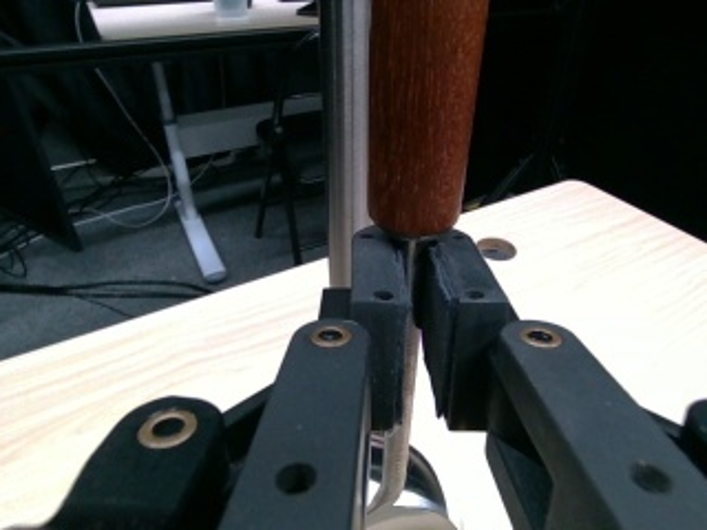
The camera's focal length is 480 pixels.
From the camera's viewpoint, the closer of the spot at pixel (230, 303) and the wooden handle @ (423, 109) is the wooden handle @ (423, 109).
